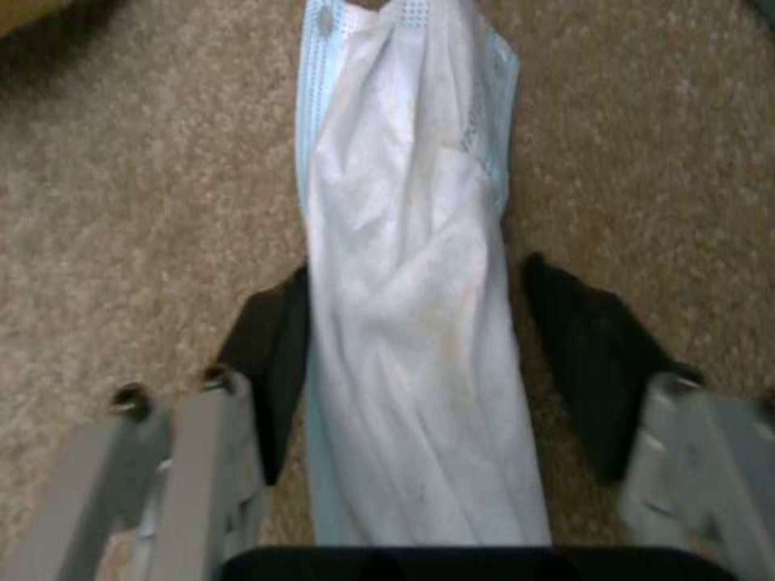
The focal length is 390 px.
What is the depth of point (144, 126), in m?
0.144
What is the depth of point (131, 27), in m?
0.155
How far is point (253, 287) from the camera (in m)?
0.129
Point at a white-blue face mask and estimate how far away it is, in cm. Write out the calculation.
Location: (421, 450)
Edges: (310, 279), (505, 266)
Span in pixels = sqrt((505 - 310)**2 + (279 - 266)**2) = 195 px
Actual span ~ 5.7 cm
Distance = focal length * actual span / span in pixels = 390 * 5.7 / 195 = 11.4 cm
